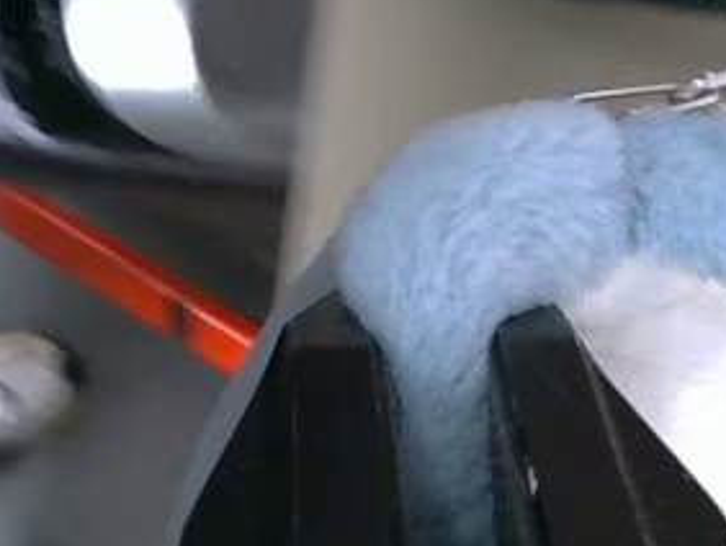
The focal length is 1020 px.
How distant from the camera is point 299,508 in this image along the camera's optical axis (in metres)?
0.07

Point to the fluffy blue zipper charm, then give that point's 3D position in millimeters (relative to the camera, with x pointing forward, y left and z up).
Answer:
[534, 230], at (84, -14, 4)

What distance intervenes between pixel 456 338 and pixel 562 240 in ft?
0.04

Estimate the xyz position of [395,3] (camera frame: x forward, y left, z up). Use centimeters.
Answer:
(17.3, -0.5, 4.6)

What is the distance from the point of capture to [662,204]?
9.1 centimetres

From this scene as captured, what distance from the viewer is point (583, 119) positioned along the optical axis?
93mm

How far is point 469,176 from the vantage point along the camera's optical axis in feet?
0.28

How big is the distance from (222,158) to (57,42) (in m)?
0.06

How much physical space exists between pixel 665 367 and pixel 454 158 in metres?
0.03

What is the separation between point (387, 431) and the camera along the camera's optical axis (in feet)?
0.24

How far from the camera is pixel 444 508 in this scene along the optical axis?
78 mm

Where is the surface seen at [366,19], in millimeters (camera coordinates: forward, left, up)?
(175, -1, 44)

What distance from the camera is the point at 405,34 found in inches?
6.79

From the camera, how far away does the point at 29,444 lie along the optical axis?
3.362 ft

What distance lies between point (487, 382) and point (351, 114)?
0.11 meters
